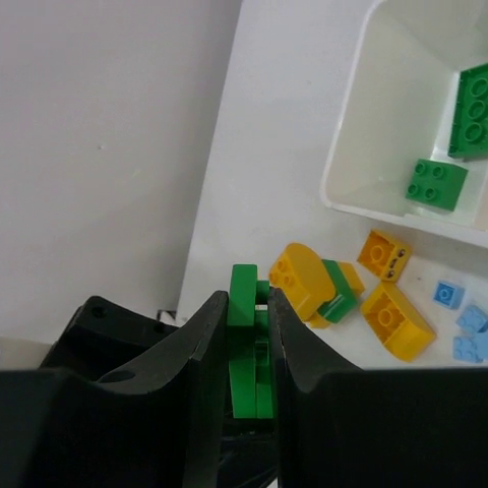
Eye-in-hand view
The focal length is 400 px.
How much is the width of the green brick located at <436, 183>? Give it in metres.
Roughly 0.035 metres.
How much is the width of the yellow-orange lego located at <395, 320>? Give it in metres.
Roughly 0.035 metres.
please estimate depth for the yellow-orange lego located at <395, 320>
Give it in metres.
Roughly 0.303 metres.
